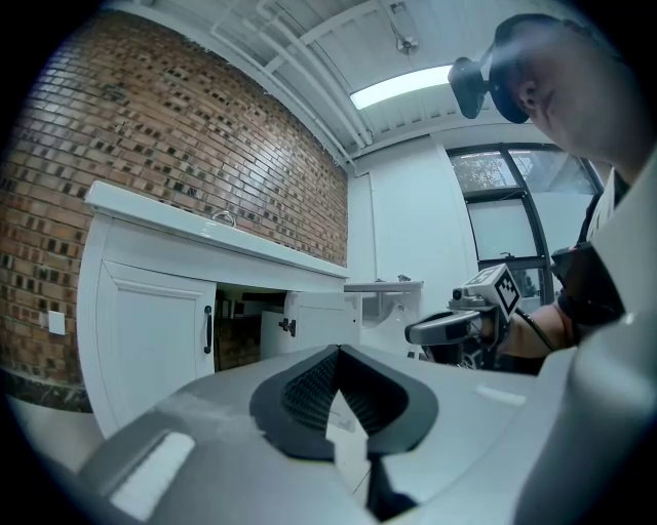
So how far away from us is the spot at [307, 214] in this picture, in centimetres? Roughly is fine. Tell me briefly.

Measured from the camera, the spot at [307, 214] is 133 cm away.

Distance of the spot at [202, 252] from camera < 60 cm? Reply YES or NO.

YES

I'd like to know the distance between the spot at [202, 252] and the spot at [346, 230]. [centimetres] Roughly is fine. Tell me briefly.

As the crow flies, the spot at [202, 252] to the spot at [346, 230] is 166 cm.

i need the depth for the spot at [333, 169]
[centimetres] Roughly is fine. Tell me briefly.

The camera is separated from the spot at [333, 169] by 178 cm.

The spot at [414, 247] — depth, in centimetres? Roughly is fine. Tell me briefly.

The spot at [414, 247] sits 142 cm from the camera.

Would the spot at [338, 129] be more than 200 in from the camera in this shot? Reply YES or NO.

NO

